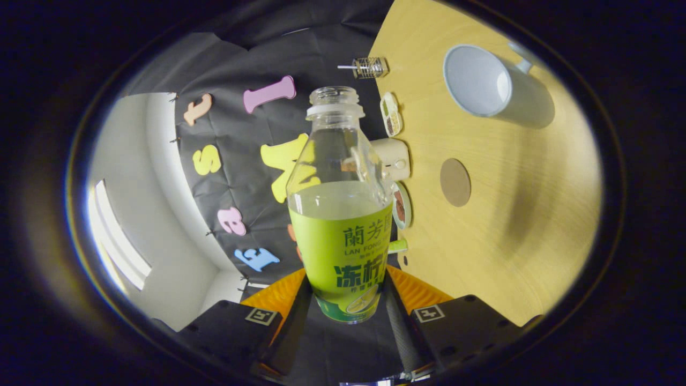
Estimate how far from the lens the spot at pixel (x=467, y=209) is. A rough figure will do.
289 millimetres
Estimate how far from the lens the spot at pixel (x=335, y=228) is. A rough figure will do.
76 millimetres
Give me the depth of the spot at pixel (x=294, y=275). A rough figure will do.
114 millimetres
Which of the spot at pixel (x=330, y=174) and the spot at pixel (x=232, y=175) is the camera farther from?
the spot at pixel (x=232, y=175)
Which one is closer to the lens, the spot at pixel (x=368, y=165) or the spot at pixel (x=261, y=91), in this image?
the spot at pixel (x=368, y=165)
